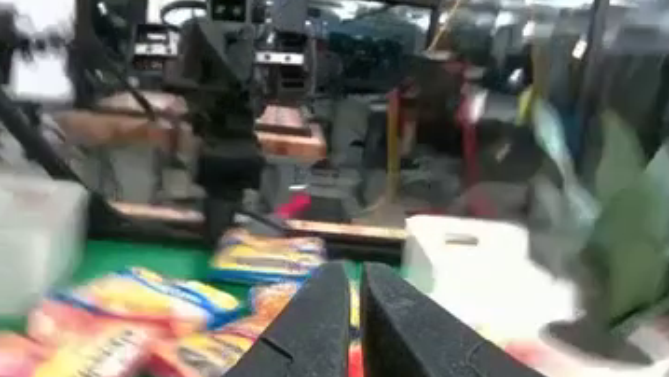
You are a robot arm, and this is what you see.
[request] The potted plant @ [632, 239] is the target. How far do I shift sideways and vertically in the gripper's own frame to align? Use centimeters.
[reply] 19.0 cm right and 10.2 cm down.
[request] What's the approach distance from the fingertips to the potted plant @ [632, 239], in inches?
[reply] 9.8 in.
